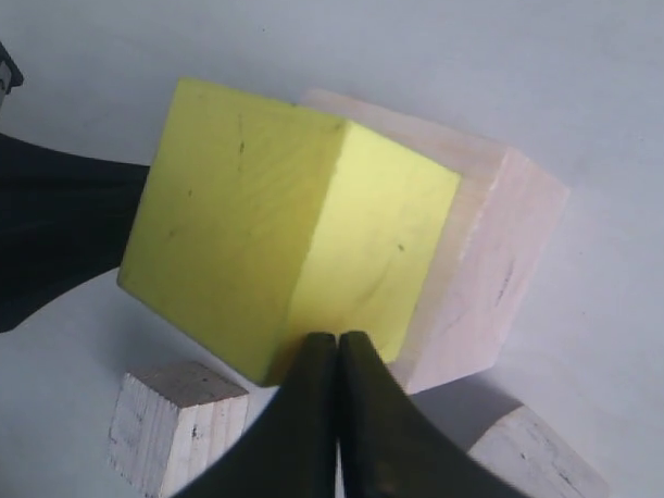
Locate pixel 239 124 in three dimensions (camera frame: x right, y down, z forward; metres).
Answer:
(-0.022, -0.030, 0.128)

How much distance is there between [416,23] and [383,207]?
168 mm

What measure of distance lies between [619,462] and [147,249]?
7.12 inches

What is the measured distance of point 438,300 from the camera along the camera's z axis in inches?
6.26

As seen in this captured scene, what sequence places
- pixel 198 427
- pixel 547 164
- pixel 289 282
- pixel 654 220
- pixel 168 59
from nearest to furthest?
pixel 289 282
pixel 654 220
pixel 547 164
pixel 198 427
pixel 168 59

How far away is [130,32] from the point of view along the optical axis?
15.93 inches

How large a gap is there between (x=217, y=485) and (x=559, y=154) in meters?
0.20

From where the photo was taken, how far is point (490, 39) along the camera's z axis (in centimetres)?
23.8

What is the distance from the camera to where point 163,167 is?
144mm

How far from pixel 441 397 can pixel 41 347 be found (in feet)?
1.15

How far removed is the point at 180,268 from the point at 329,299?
0.04 metres

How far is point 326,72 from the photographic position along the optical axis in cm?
29.0

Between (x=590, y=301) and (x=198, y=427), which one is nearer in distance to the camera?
(x=590, y=301)

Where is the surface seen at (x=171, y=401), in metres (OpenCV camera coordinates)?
(-0.080, 0.075, 0.271)

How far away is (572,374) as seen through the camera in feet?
0.69

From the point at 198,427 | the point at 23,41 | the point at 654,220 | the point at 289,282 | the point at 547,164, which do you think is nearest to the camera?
the point at 289,282

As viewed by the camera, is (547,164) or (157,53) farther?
(157,53)

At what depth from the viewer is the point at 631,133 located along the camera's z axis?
0.669ft

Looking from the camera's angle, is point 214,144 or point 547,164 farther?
point 547,164

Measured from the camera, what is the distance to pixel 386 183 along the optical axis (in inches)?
4.96

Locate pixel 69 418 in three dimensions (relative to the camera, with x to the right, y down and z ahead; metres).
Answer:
(-0.197, 0.126, 0.412)

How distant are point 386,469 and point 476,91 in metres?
0.21

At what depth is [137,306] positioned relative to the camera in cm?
37.6
